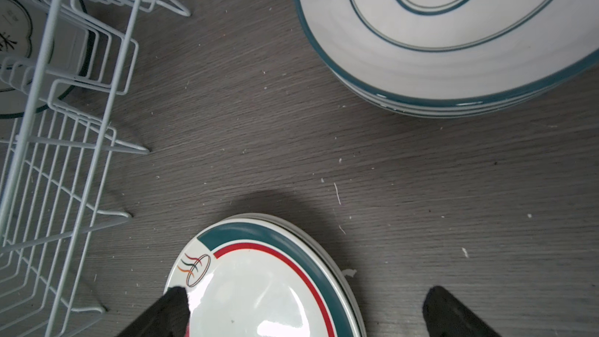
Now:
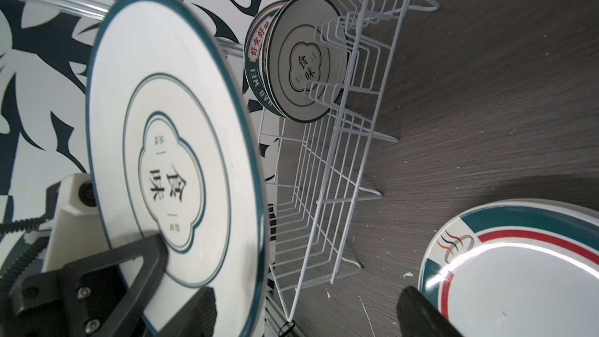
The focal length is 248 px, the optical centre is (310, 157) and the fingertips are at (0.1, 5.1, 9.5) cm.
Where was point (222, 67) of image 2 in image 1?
out of view
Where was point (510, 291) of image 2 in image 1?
[238, 299]
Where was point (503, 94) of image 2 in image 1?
[238, 116]
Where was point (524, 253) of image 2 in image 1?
[246, 263]
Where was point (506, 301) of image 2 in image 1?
[232, 310]
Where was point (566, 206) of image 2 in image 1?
[270, 217]
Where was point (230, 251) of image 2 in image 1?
out of view
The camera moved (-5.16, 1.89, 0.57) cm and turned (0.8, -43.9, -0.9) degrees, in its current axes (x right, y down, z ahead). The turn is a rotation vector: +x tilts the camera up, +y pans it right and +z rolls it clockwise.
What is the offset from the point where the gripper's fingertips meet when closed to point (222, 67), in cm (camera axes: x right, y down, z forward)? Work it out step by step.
Same point in image 1: out of view, so can't triangulate
Estimated depth ~ 9.2 cm
Right of the camera ~ -3.3 cm
Down from the camera ~ -3.1 cm
Offset = (right, down, depth) - fingertips = (-3.3, -3.1, 9.2) - (0.1, 5.1, 9.5) = (-3.4, -8.2, -0.3) cm
Between the fingers? no
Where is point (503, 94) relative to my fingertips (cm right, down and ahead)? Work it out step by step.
Same point in image 1: (238, 116)
Lens distortion: small
Without the rotation = (238, 116) rotated by (-0.8, 43.9, 0.9) degrees = (441, 117)
Parallax in x = 441 - 503 = -62 px
Pixels from centre = 441 - 310 = 131 px
Depth = (focal length * move right - pixels from centre * move ahead) / parallax = (248 * (-5.16) - 131 * 0.57) / (-62) = (-1279.68 - 74.67) / (-62) = -1354.35 / (-62) = 21.8 cm
Right of the camera ~ 17.0 cm
Down from the camera ~ -5.1 cm
Offset = (right, down, depth) - fingertips = (17.0, -5.1, 21.8) - (0.1, 5.1, 9.5) = (16.9, -10.2, 12.3) cm
Between the fingers? no
